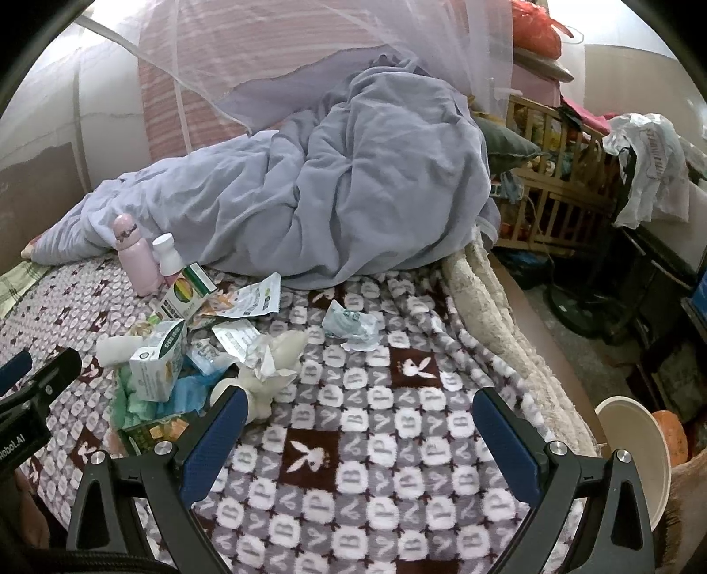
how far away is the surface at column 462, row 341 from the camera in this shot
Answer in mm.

approx. 275 millimeters

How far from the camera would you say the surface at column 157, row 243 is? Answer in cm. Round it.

approx. 35 centimeters

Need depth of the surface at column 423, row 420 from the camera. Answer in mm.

approx. 222 millimeters

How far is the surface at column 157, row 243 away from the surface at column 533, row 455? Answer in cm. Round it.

approx. 51 centimeters

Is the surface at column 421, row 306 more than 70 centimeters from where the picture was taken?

no

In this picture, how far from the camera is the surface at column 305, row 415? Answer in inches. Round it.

approx. 9 inches

